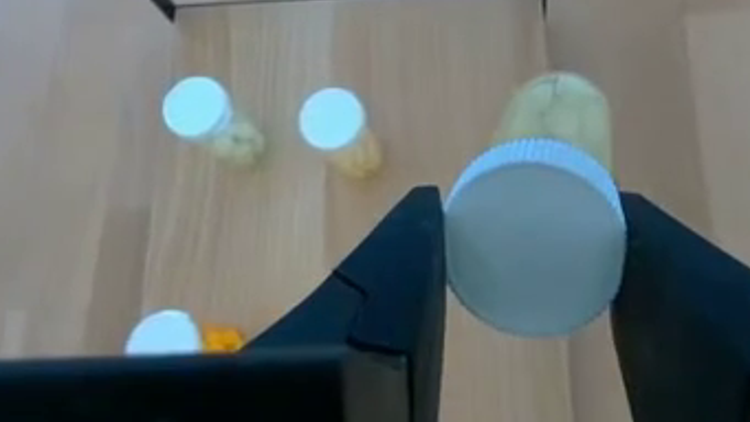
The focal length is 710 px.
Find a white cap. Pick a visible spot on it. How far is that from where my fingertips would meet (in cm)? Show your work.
Where the fingertips would meet: pixel (538, 234), depth ≈ 11.0 cm
White cap: pixel (537, 225), depth ≈ 9.7 cm
Ahead = object depth - fingertip depth = 9.7 - 11.0 = -1.3 cm
Right of the fingertips ≈ -0.1 cm
Down from the fingertips ≈ -0.3 cm
Total distance = sqrt(ahead^2 + right^2 + down^2) = sqrt((-1.3)^2 + (-0.1)^2 + (-0.3)^2) = 1.3 cm
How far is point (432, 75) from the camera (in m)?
0.368
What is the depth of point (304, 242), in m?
0.340
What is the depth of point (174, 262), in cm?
33.9
